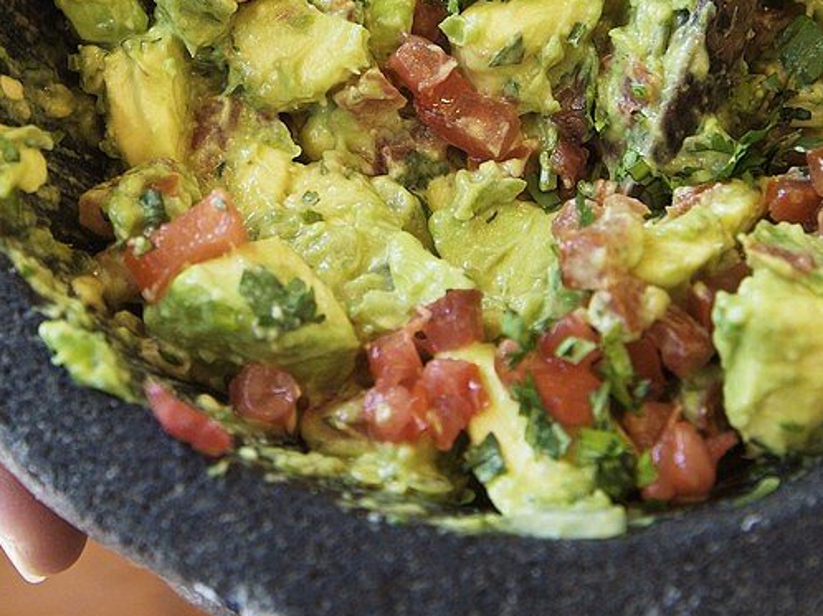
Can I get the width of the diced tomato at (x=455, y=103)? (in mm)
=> Probably around 11 millimeters.
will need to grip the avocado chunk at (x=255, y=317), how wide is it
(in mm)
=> Just about 25 millimeters.
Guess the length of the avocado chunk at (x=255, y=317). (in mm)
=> Somewhere around 36 millimeters.
